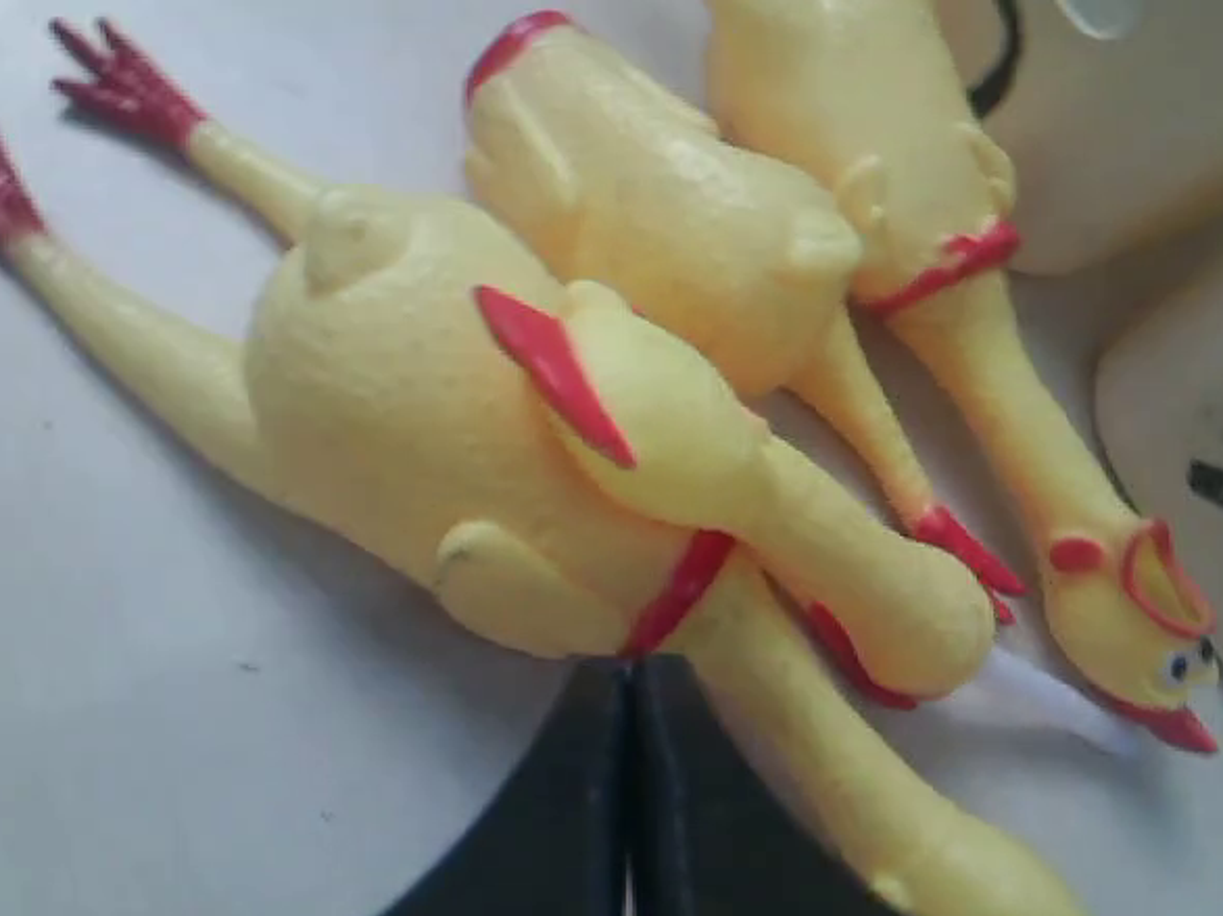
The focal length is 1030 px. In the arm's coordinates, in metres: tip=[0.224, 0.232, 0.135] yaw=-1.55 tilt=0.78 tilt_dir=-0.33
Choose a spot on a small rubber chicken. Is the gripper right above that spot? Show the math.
Small rubber chicken: at (844, 88)
Spot straight below the gripper: (411, 791)
Offset right in the picture ≈ 0.104 m
Offset up in the picture ≈ 0.204 m
Picture right, in the arm's axes = (cos(yaw), sin(yaw)) = (cos(-1.55), sin(-1.55)) = (0.021, -1.000)
Picture up, in the arm's axes = (-sin(yaw), cos(yaw)) = (1.000, 0.021)
Move = offset right · picture right + offset up · picture up = 0.104 · (0.021, -1.000) + 0.204 · (1.000, 0.021) = (0.206, -0.100) m
New position = tip + move = (0.224, 0.232) + (0.206, -0.100) = (0.430, 0.132) m
Length of the move = √(0.206² + (-0.100)²) = 0.229 m
Lined up (within 0.02 m)? 0.229 ≥ 0.02, so no
